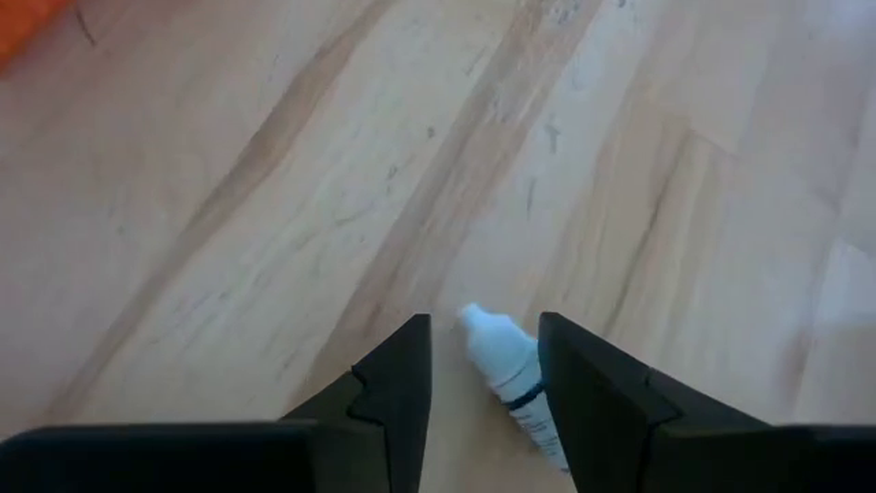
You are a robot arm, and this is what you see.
**In the eye-in-hand camera, how far vertically is the tiny bottle from the gripper's approach line? Use a full sentence.**
On the wrist cam picture, the tiny bottle is away from where the fingers aim, vertically, by 0.6 cm down.

**I need to line up with the tiny bottle. How far sideways? Use a full sentence.**
Lining my fingers up with the tiny bottle takes a sideways move of 0.5 cm to the right.

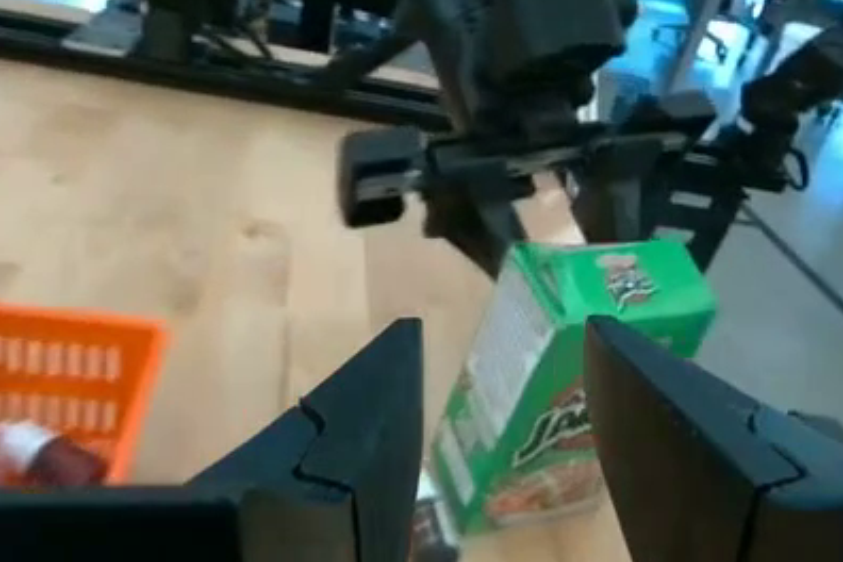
**In the eye-in-hand camera, how far vertically is the white cap located at [20, 437] from the gripper's approach line? Use a full sentence.**
On the wrist cam picture, the white cap located at [20, 437] is away from where the fingers aim, vertically, by 10.6 cm down.

**I need to line up with the white cap located at [20, 437]. How far sideways? Use a full sentence.**
Lining my fingers up with the white cap located at [20, 437] takes a sideways move of 16.4 cm to the left.

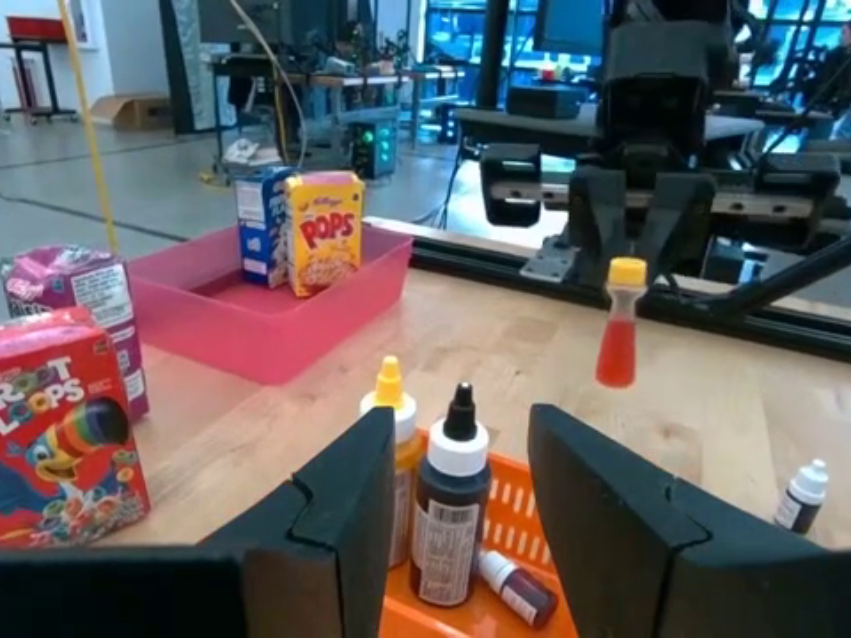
**In the eye-in-hand camera, how far vertically is the orange bin located at [509, 525] from the gripper's approach line? Use a full sentence.**
On the wrist cam picture, the orange bin located at [509, 525] is away from where the fingers aim, vertically, by 15.4 cm down.

**I need to line up with the yellow cap located at [626, 268]. How far sideways? Use a full sentence.**
Lining my fingers up with the yellow cap located at [626, 268] takes a sideways move of 9.6 cm to the right.

